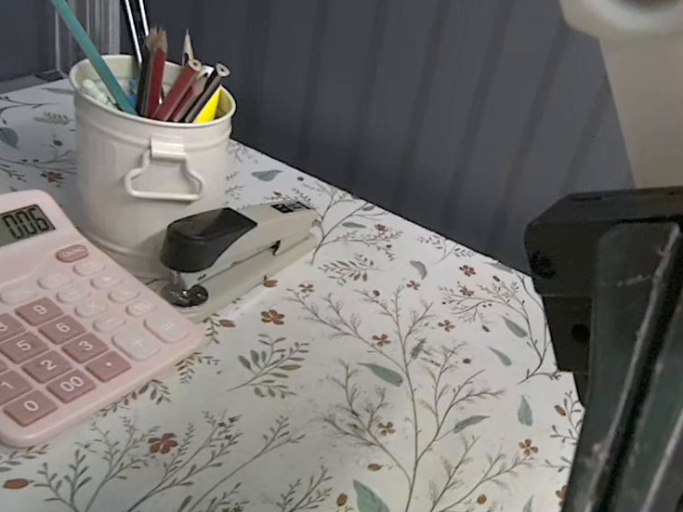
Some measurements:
The distance between the lens and the spot at pixel (171, 141) is 46.8 cm.
The distance between the lens and the spot at pixel (665, 333) is 11.2 cm.
The distance between the lens and the spot at pixel (128, 282) is 48.0 cm.
The distance between the lens and the spot at pixel (528, 141) is 62.7 cm.
